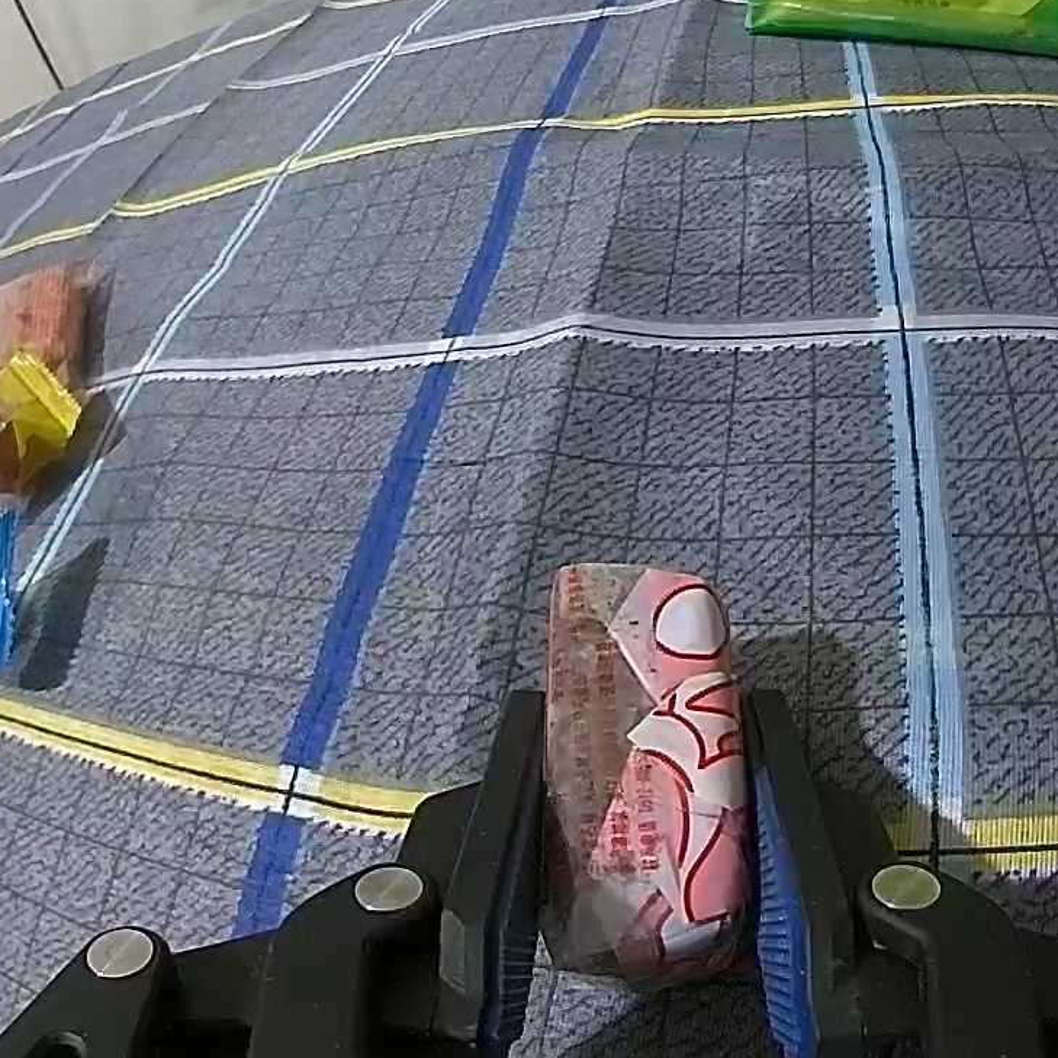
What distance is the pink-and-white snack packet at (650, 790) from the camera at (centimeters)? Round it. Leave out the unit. 10
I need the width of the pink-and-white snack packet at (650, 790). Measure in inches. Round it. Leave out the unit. 1
